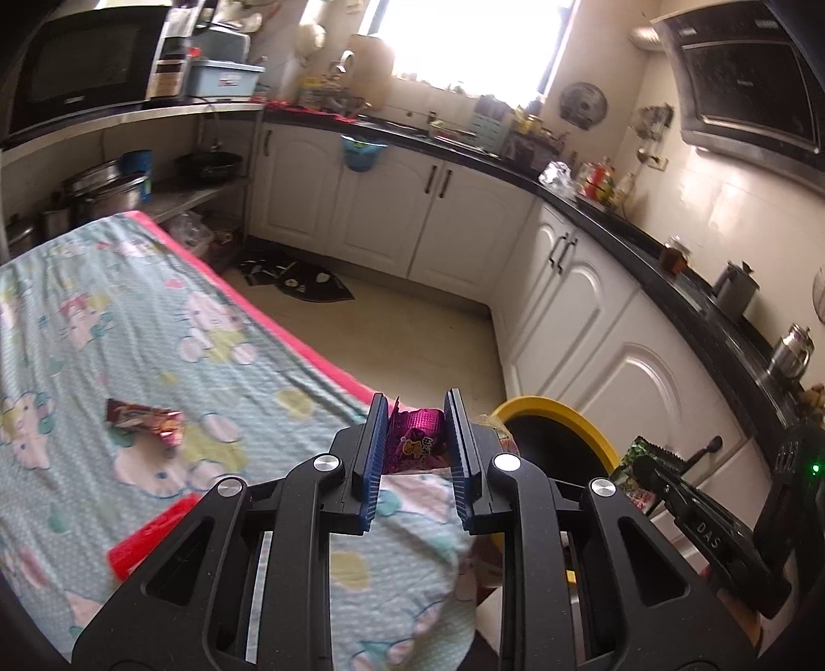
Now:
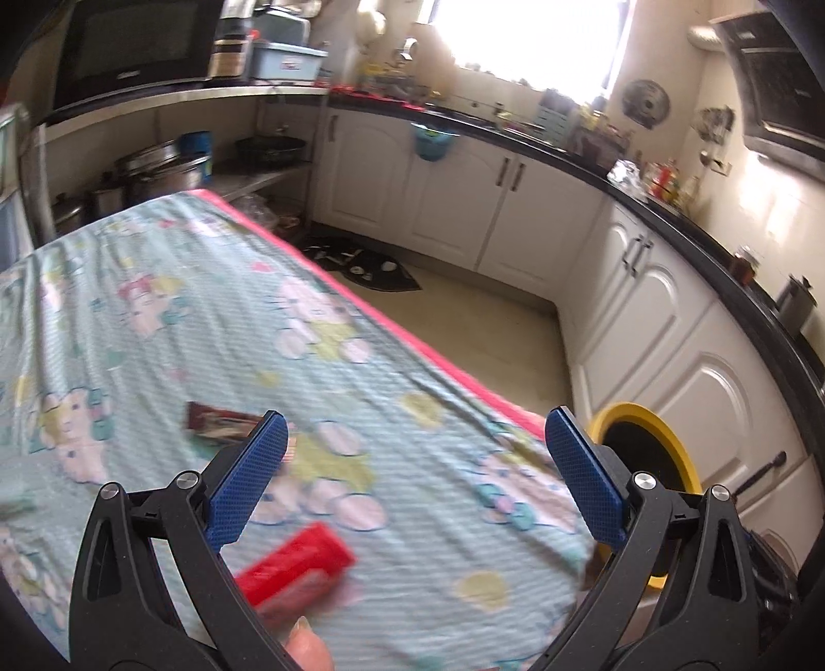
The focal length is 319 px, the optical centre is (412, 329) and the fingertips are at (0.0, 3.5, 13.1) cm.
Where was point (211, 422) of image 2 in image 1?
[123, 414]
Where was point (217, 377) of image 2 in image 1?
[131, 379]
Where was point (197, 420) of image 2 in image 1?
[114, 413]
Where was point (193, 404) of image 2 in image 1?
[111, 401]
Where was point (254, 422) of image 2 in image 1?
[154, 414]
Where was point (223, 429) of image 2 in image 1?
[131, 420]
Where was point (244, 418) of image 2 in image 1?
[147, 410]
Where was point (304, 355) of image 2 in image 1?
[199, 359]
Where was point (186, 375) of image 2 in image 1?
[109, 378]
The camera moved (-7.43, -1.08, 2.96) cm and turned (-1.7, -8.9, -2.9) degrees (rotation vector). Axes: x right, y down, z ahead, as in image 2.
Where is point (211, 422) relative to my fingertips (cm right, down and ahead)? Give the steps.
In image 1: (123, 414)
Lens distortion: too large to triangulate
Depth: about 18.3 cm
Right of the camera: about -14.0 cm
Down from the camera: about 6.5 cm
From the fingertips = (right, down, depth) - fingertips = (-14.0, 6.5, 18.3) - (0.0, 3.5, 13.1) = (-14.0, 3.0, 5.2) cm
Between the fingers? no
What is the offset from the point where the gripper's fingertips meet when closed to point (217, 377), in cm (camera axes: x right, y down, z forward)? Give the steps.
In image 1: (131, 379)
Lens distortion: too large to triangulate
Depth: about 21.8 cm
Right of the camera: about -15.5 cm
Down from the camera: about 3.9 cm
From the fingertips = (right, down, depth) - fingertips = (-15.5, 3.9, 21.8) - (0.0, 3.5, 13.1) = (-15.5, 0.4, 8.7) cm
Between the fingers? no
